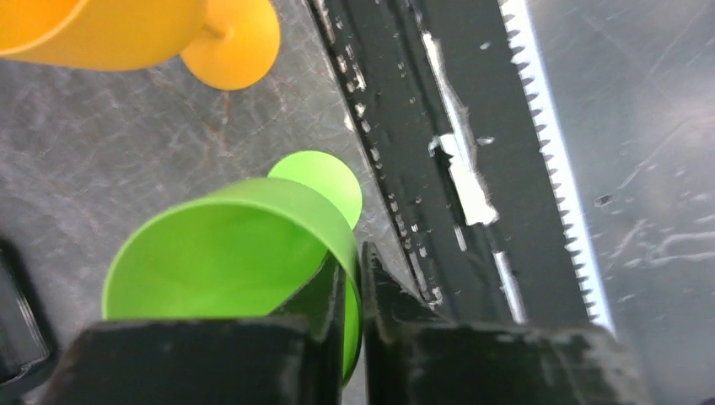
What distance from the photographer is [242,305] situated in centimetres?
16.2

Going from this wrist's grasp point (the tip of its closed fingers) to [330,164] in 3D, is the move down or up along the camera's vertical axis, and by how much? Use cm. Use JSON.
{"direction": "up", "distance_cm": 4.7}

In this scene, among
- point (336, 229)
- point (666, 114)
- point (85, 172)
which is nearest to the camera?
point (336, 229)

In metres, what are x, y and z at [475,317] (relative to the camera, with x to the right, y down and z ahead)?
(0.088, 0.090, 0.286)

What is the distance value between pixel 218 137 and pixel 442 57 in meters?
0.171

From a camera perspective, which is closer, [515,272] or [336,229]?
[336,229]

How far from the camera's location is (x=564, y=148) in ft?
0.832

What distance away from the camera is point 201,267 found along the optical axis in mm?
152

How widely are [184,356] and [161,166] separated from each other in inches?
11.32

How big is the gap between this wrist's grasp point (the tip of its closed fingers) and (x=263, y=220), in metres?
0.049

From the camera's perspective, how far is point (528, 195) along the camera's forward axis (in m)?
0.262

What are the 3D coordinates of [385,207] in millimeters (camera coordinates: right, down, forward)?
(17, 3, 275)

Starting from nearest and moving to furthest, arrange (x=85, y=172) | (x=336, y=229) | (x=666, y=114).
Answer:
(x=336, y=229)
(x=666, y=114)
(x=85, y=172)

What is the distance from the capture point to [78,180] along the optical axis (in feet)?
0.939

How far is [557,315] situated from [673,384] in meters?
0.111

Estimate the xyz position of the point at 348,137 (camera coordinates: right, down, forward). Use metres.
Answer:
(-0.011, -0.048, 0.265)

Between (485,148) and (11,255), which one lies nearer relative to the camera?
(485,148)

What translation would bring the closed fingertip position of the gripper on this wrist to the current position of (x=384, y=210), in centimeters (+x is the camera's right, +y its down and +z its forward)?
(1.8, -1.4, 12.6)

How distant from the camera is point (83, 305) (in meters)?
0.310

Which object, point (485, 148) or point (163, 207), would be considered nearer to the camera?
point (485, 148)

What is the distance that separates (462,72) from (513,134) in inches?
2.18

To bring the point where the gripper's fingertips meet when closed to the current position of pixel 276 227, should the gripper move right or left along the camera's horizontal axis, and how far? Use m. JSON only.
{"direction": "left", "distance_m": 0.039}

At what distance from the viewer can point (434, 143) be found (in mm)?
260

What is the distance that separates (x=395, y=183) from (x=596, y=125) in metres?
0.144

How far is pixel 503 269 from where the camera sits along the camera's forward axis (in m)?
0.275

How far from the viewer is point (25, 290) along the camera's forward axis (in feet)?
0.986

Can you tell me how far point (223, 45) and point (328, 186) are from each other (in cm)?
12.3
